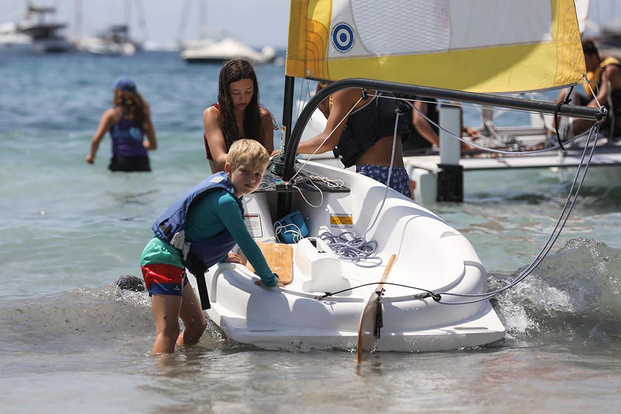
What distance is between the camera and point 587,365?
23.4 feet

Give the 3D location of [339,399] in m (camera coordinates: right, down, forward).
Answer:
(0.11, 0.72, 6.16)

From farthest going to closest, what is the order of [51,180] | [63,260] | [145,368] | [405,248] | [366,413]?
[51,180] > [63,260] > [405,248] > [145,368] > [366,413]

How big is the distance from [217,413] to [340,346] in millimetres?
1207

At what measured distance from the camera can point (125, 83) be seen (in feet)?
54.0

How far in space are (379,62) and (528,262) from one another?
2.46 m

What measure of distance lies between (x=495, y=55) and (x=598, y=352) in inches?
81.4

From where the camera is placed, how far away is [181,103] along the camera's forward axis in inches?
1756

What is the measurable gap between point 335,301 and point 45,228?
710cm

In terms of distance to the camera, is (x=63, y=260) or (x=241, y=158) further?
(x=63, y=260)

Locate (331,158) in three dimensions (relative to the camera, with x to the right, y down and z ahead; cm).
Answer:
(22, -51, 1742)

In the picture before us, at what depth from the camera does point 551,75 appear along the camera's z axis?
8734 mm

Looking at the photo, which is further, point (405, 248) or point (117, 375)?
point (405, 248)

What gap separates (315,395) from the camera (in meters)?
6.26

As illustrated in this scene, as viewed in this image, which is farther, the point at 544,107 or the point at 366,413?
the point at 544,107

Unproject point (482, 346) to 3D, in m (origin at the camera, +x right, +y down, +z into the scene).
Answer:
(0.76, 0.62, 7.38)

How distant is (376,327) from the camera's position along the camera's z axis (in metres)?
6.88

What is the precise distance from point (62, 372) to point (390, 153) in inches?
123

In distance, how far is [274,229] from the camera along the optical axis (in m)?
9.35

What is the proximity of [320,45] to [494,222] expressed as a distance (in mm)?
5605

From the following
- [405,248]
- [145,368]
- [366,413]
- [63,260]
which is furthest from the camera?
[63,260]

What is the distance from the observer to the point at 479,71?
898cm

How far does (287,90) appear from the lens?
9383mm
